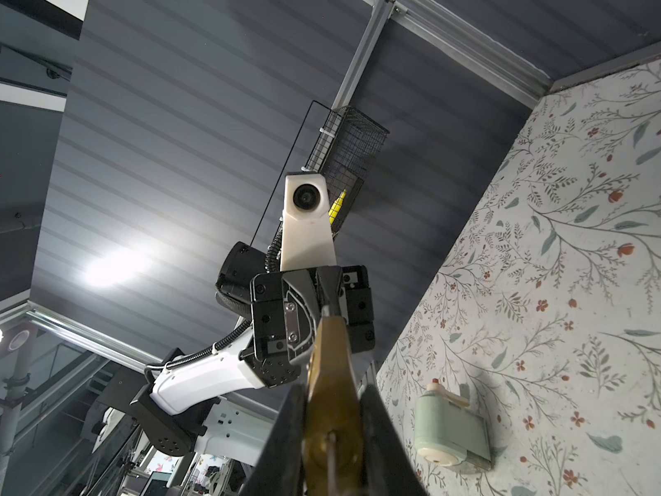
[INFO] true distance the spot at pixel (389,347) to the spot at pixel (429,120): 22.0 inches.
[INFO] true distance the spot at pixel (336,140) to the spot at pixel (44,34): 100.4 inches.
[INFO] true distance the spot at pixel (296,403) to the spot at pixel (342,377): 0.7 inches.
[INFO] range to the spot at pixel (296,403): 3.3 inches.
